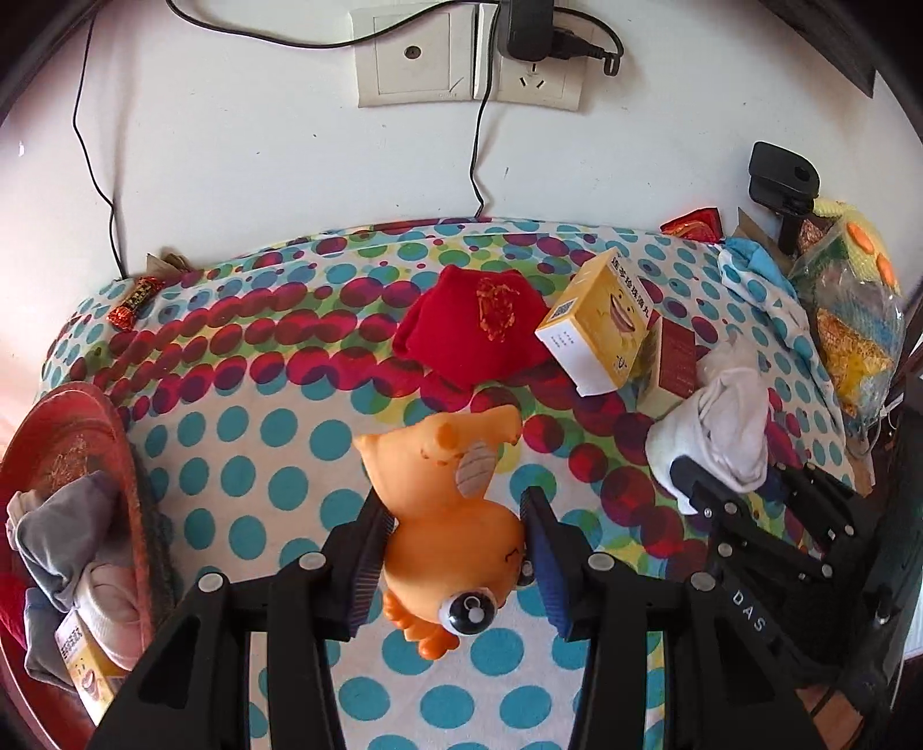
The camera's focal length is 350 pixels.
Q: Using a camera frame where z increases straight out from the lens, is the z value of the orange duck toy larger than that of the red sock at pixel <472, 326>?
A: no
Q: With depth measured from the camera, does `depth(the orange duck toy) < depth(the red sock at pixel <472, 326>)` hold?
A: yes
